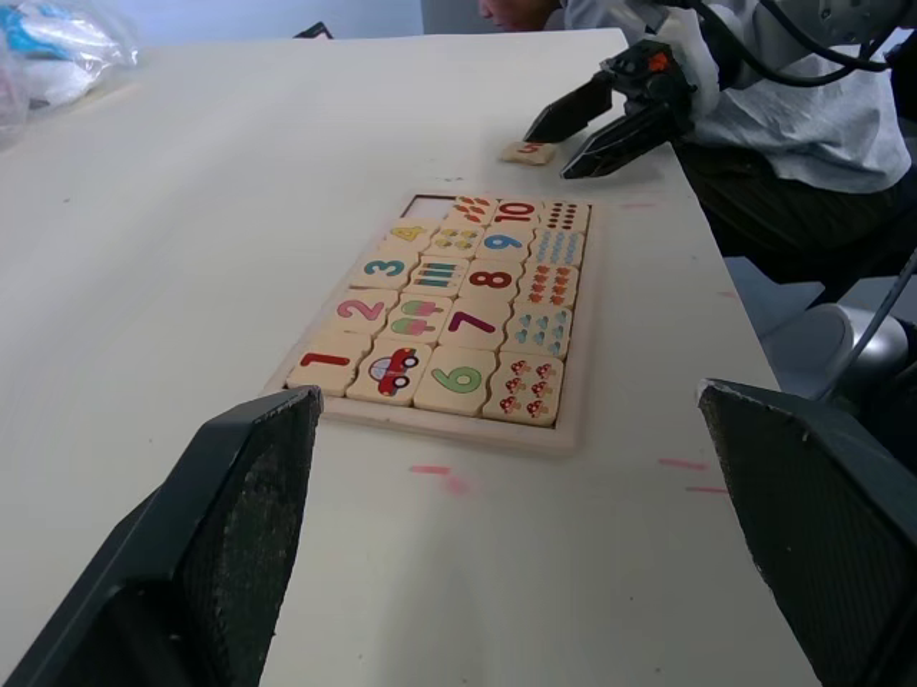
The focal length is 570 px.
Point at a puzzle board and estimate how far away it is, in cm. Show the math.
Position in the image: (453, 332)
Edge pixels: (331, 296), (590, 329)
Size in pixels = √((590 − 331)² + (329 − 296)²) = 261 px
Actual size ≈ 12.6 cm
Depth = focal length × actual size / size in pixels = 570 × 12.6 / 261 = 27.5 cm
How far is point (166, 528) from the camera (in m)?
0.06
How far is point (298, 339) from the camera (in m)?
0.26
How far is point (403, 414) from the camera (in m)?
0.22
